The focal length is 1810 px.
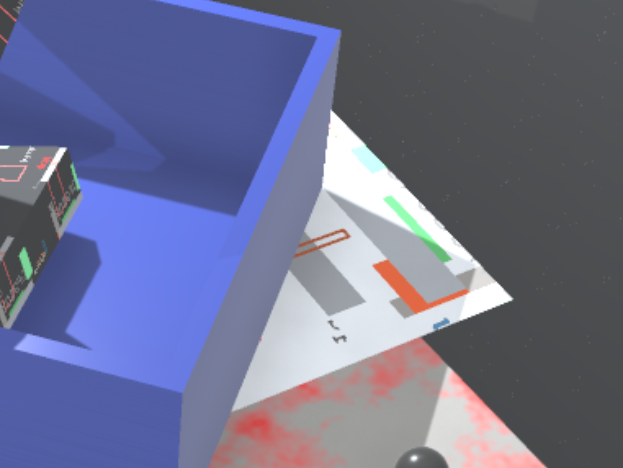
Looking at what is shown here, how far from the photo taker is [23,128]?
3.732 ft

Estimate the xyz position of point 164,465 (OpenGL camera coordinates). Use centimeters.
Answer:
(-7.0, -11.0, -86.2)

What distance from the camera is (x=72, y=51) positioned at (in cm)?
109.2

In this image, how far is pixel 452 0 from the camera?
1.53m

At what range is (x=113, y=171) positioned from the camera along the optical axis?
111.5cm

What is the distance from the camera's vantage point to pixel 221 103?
108.8 cm

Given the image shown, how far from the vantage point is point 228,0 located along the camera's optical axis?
1855 millimetres

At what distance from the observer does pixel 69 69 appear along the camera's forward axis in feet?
3.61

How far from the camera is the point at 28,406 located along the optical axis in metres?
0.86

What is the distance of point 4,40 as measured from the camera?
34.61 inches
